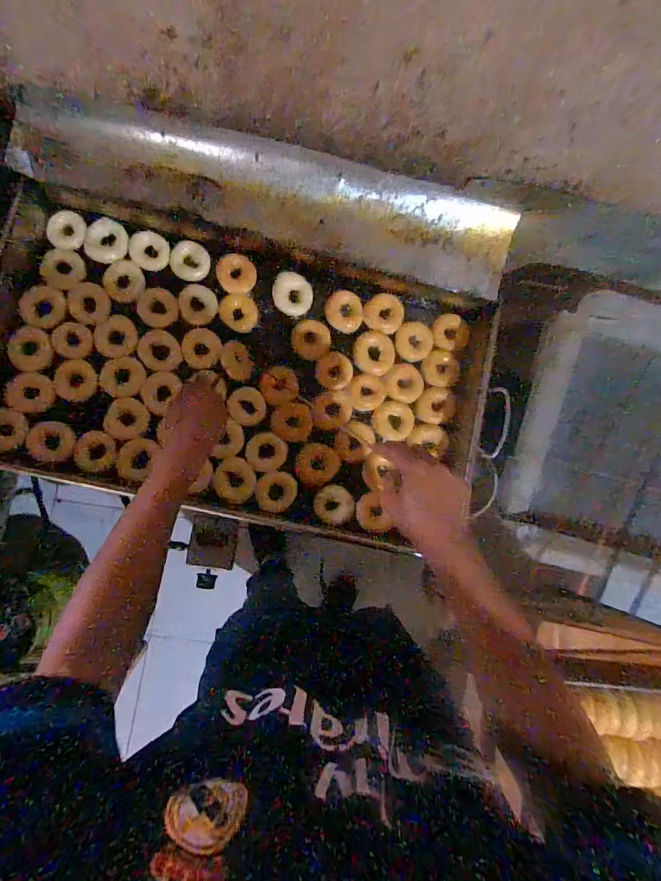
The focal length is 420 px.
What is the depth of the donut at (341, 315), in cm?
80.1
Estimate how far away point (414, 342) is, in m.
0.802
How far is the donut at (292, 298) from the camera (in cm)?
78.3
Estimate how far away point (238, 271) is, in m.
0.762
